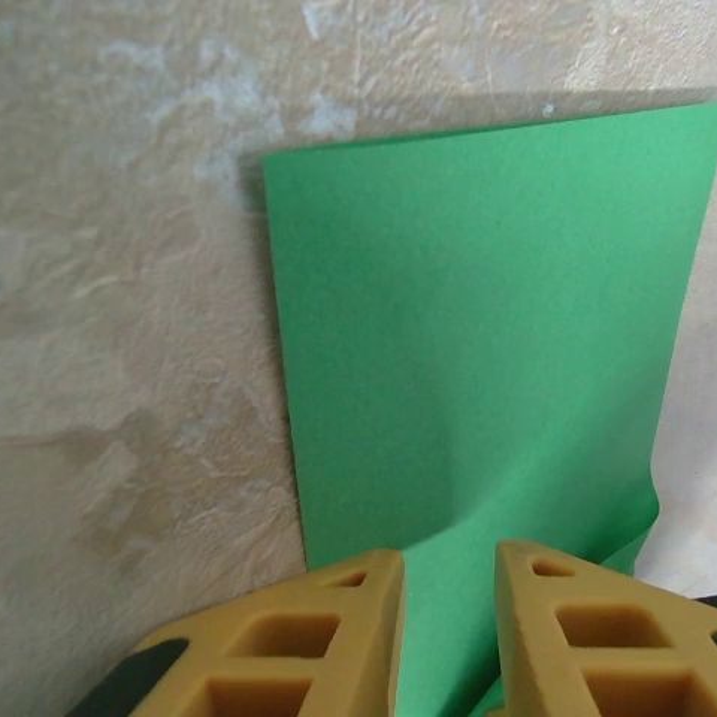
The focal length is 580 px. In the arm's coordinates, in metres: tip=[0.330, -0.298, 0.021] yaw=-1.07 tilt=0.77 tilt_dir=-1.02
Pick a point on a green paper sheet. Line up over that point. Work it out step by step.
Green paper sheet: pixel (474, 330)
Going straight down, the gripper lands at: (422, 552)
Offset right in the image ≈ 0.008 m
Offset up in the image ≈ 0.038 m
Image right, in the arm's axes = (cos(yaw), sin(yaw)) = (cos(-1.07), sin(-1.07)) = (0.480, -0.877)
Image up, in the arm's axes = (-sin(yaw), cos(yaw)) = (0.877, 0.480)
Move = offset right * image right + offset up * image up = 0.008 * (0.480, -0.877) + 0.038 * (0.877, 0.480) = (0.037, 0.011) m
New position = tip + move = (0.330, -0.298) + (0.037, 0.011) = (0.367, -0.287) m
Length of the move = sqrt(0.037^2 + 0.011^2) = 0.039 m
Lined up already (within 0.02 m)? 0.039 >= 0.02, so no
